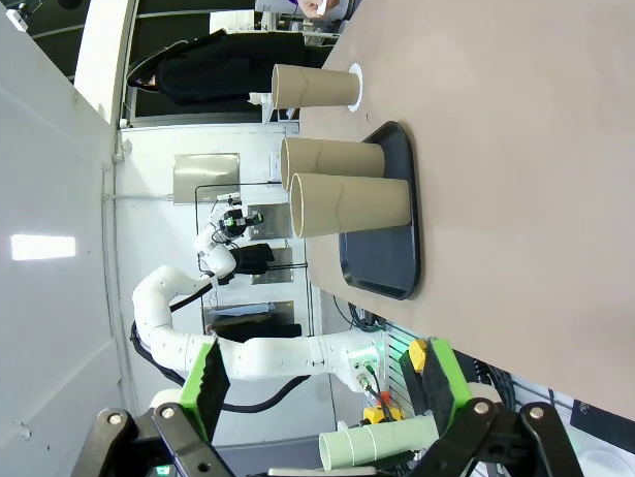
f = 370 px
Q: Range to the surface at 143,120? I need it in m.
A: Somewhere near 4.037 m.
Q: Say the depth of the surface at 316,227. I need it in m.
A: I'd say 0.466 m.
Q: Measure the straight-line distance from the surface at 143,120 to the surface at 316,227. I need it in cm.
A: That's roughly 439.1 cm.
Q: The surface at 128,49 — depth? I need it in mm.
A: Approximately 3739 mm.
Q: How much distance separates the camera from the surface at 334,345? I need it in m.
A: The camera is 0.999 m from the surface at 334,345.
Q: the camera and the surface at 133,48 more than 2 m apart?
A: yes
